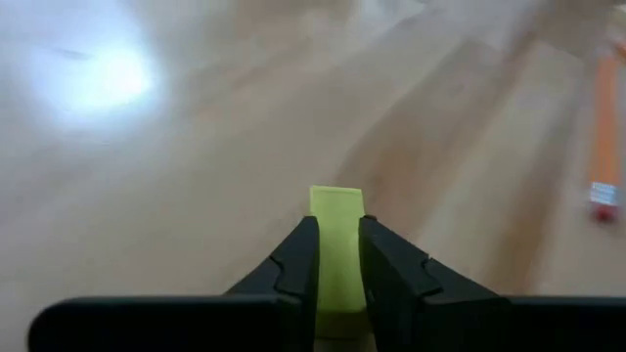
Measured sideways from the fingers, the position of the tiny yellow block near (336, 243) is 0.3 cm to the left.
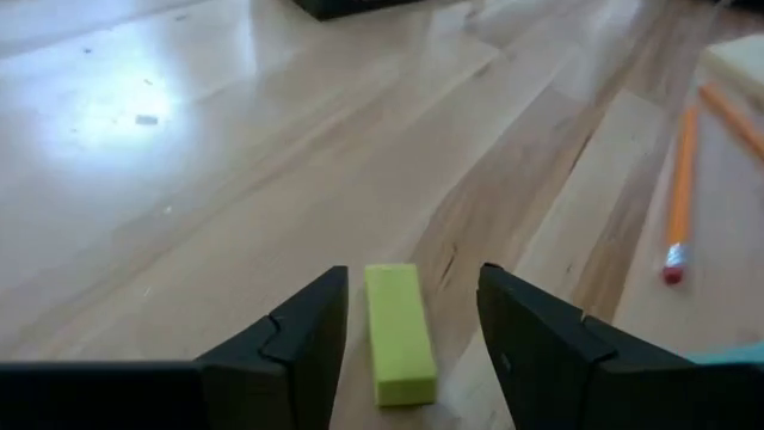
Measured sideways from the fingers, the position of the tiny yellow block near (396, 332) is 0.6 cm to the left.
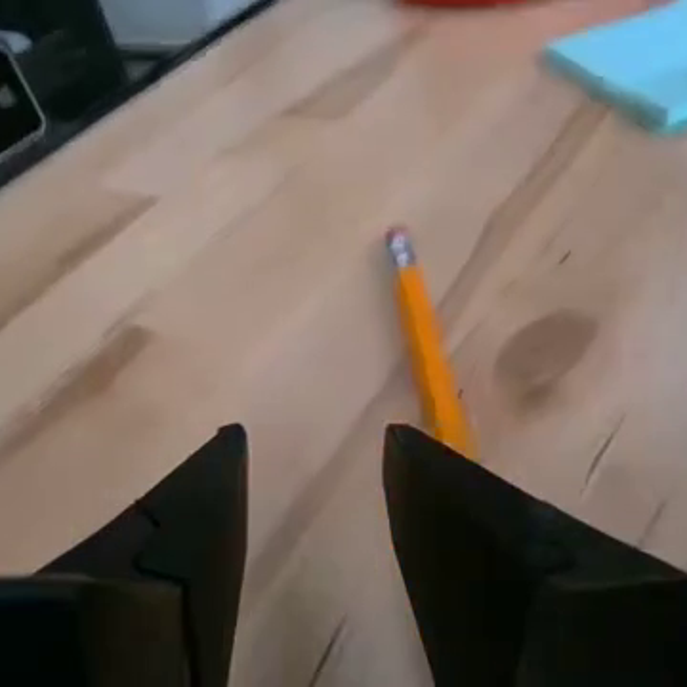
Measured sideways from the fingers, the position of the orange pencil near (422, 344) is 2.7 cm to the right.
